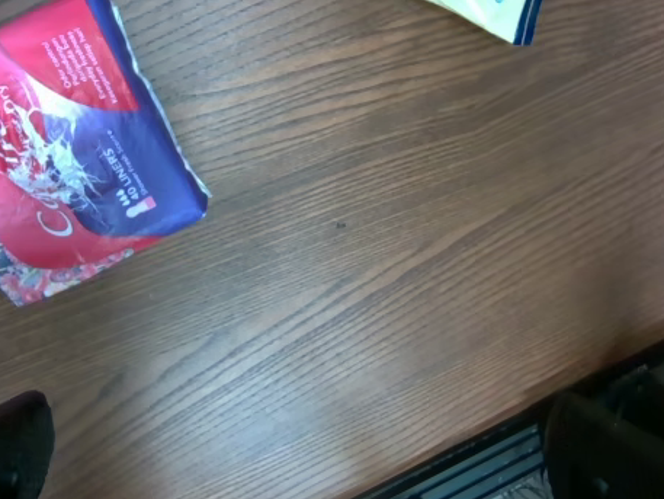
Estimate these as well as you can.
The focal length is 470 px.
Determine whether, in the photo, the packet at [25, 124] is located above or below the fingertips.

Above.

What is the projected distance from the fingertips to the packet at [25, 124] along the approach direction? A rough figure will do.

163 mm.

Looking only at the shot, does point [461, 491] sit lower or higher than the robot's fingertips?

Lower.

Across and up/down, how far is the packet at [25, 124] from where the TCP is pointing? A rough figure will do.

130 mm left, then 27 mm up.

